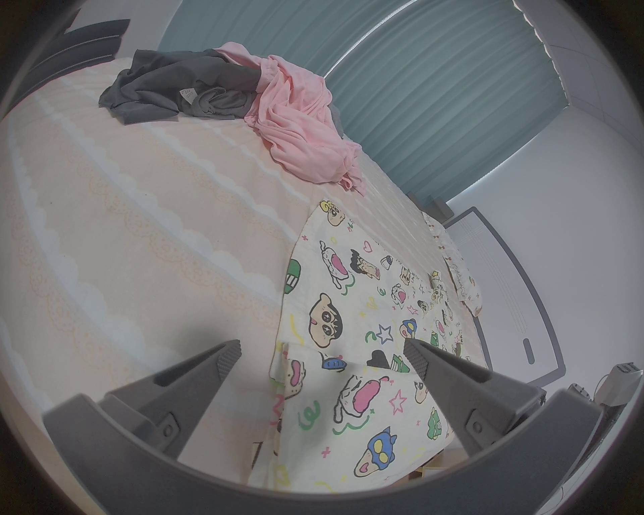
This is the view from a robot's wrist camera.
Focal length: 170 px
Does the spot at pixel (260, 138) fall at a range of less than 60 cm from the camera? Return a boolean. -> true
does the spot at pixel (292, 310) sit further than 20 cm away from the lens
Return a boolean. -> false
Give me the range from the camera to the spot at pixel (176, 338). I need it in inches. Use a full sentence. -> Along the camera's viewing axis, the spot at pixel (176, 338) is 2.9 in out.
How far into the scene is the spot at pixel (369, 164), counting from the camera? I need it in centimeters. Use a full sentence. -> Seen from the camera, the spot at pixel (369, 164) lies at a depth of 85.5 cm.
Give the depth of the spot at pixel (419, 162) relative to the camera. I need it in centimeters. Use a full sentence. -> Seen from the camera, the spot at pixel (419, 162) lies at a depth of 134.0 cm.
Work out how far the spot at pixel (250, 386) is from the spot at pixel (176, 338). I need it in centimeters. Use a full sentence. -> The estimated distance from the spot at pixel (176, 338) to the spot at pixel (250, 386) is 5.2 cm.
